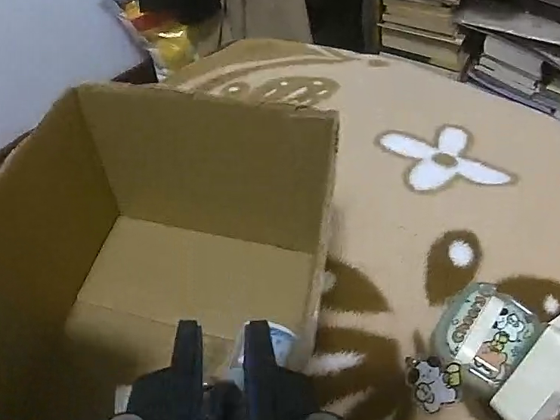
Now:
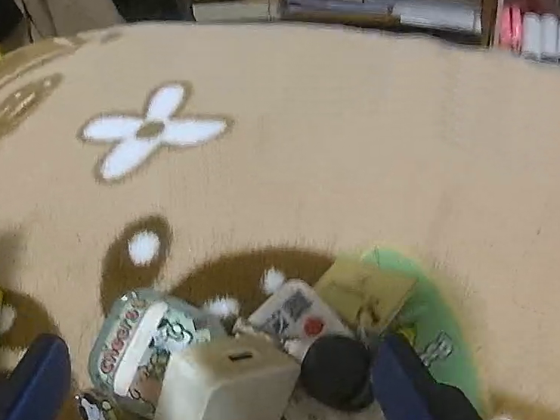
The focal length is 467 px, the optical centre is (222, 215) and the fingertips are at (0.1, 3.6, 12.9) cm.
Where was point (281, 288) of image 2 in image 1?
out of view
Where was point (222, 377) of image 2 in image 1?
out of view
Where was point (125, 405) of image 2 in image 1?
[467, 370]
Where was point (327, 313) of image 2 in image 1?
out of view
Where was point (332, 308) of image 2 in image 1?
out of view
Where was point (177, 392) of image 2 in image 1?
[544, 358]
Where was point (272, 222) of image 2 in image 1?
[553, 262]
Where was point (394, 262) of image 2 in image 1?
out of view
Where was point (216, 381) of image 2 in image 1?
out of view
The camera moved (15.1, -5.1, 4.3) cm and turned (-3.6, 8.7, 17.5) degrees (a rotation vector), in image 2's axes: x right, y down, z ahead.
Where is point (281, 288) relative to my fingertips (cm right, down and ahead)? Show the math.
Same point in image 1: out of view, so can't triangulate
Estimated depth ≈ 20.0 cm
Right of the camera = (x − centre x) × depth ÷ focal length = (281 − 222) × 20.0 ÷ 467 = 2.5 cm
Down from the camera = (y − centre y) × depth ÷ focal length = (288 − 215) × 20.0 ÷ 467 = 3.1 cm
Offset = (right, down, depth) − fingertips = (2.5, 3.1, 20.0) − (0.1, 3.6, 12.9) = (2.4, -0.5, 7.1) cm
Would closing now pinch that exact spot? no
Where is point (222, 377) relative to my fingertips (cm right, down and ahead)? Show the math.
Same point in image 1: out of view, so can't triangulate
Estimated depth ≈ 14.6 cm
Right of the camera ≈ 0.0 cm
Down from the camera ≈ 5.3 cm
Offset = (right, down, depth) − fingertips = (0.0, 5.3, 14.6) − (0.1, 3.6, 12.9) = (-0.1, 1.7, 1.7) cm
Would closing now pinch that exact spot? no
